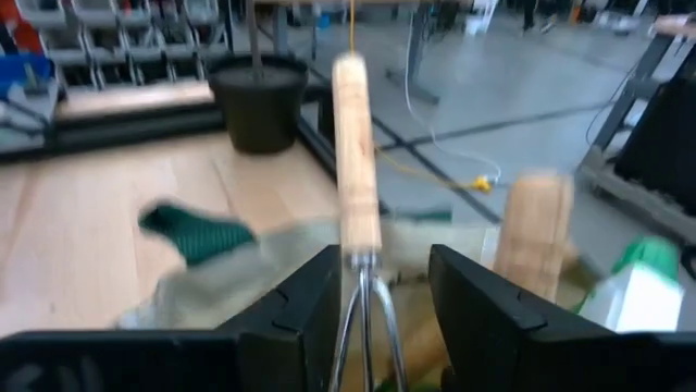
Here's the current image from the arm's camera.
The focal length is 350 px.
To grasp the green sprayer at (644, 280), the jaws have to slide right.
